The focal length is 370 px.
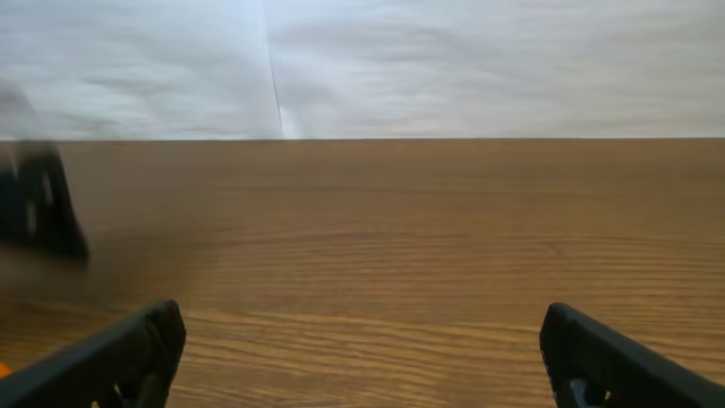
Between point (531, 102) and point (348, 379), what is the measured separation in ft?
1.64

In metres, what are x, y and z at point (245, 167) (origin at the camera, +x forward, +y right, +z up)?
(0.577, -0.180, 0.064)

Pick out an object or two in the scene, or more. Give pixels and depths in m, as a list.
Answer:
- pale wall (476, 62): 0.552 m

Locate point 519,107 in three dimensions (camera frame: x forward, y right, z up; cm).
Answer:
(57.9, 24.9, 15.8)

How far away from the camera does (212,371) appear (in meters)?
0.28

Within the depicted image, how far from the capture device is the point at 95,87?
0.65 meters

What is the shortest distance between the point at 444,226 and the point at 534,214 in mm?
107

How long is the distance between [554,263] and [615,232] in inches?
3.67

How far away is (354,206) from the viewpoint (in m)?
0.47

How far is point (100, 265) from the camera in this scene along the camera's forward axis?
396 mm

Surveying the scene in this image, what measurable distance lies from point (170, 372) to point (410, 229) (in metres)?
0.34

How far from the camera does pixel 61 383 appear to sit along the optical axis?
0.208ft

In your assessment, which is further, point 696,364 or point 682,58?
point 682,58

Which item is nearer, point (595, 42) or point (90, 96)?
point (595, 42)

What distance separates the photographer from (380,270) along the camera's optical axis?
0.37 meters

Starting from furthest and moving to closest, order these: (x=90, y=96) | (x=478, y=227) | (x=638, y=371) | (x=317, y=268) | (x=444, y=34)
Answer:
(x=90, y=96)
(x=444, y=34)
(x=478, y=227)
(x=317, y=268)
(x=638, y=371)

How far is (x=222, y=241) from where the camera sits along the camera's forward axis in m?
0.42

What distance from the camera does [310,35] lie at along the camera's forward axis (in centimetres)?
55.9
